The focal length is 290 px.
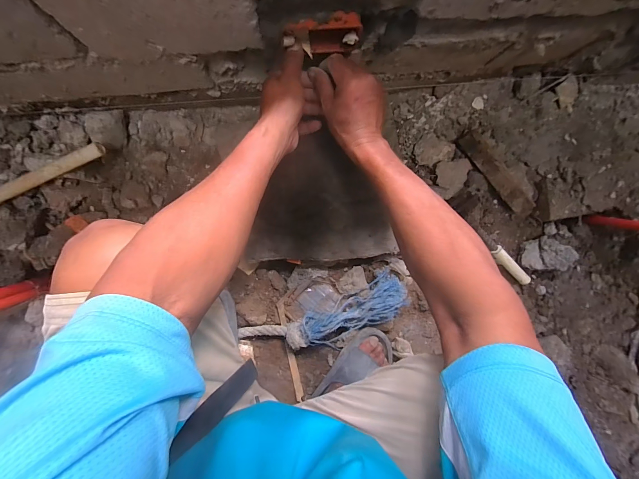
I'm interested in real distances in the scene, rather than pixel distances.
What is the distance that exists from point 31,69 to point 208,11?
0.28 metres

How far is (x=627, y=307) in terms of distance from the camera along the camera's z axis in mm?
703

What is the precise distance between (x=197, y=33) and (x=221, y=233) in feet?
0.89

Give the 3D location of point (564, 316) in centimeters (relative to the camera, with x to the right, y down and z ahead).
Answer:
(60.1, 18.8, 72.4)

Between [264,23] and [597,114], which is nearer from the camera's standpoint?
[264,23]

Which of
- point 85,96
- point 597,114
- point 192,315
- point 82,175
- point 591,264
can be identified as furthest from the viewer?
point 591,264

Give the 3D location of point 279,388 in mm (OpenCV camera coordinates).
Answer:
(-94, 351, 696)

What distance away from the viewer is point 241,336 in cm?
67.6

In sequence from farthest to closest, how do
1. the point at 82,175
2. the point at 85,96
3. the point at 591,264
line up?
the point at 591,264, the point at 82,175, the point at 85,96

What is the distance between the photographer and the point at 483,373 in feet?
0.79

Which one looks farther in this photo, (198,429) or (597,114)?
(597,114)

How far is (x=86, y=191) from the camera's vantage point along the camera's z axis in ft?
2.01

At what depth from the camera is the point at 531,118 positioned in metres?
0.66

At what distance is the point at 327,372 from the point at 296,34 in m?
0.68

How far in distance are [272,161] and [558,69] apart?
0.65 metres

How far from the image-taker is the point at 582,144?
65.8 centimetres

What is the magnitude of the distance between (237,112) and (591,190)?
821 mm

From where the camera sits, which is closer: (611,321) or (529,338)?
(529,338)

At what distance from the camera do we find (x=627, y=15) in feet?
1.50

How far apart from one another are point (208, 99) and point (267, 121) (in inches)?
11.13

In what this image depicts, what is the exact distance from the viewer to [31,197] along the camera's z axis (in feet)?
1.87

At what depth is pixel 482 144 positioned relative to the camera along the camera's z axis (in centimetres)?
65.5

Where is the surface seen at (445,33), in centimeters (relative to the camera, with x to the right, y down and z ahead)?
(19.0, -31.1, 44.4)
